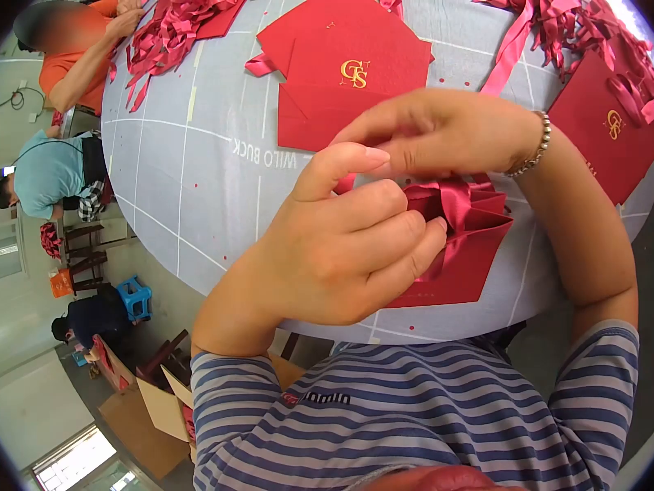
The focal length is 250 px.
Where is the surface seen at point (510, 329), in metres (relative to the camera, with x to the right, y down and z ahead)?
(0.344, 0.158, 0.360)

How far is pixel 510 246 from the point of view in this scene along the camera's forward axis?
8.23 inches

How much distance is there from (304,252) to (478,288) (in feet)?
0.611

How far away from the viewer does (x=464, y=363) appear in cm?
21.4

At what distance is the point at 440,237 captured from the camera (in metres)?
0.134

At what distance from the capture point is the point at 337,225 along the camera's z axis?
0.113m

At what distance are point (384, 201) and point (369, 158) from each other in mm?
21

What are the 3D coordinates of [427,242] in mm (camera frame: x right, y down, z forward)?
(54, -2, 129)

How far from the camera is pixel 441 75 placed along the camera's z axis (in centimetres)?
19.5

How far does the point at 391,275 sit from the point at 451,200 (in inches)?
2.65

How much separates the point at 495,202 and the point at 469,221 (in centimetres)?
2.3

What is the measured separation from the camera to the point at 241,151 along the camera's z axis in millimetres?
280

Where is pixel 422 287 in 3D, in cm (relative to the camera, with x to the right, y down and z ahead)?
(8.3, 3.7, 20.6)

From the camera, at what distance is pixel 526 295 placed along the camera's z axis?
0.689 feet

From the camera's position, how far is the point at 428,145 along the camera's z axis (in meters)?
0.124

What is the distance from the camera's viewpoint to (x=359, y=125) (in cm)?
16.8
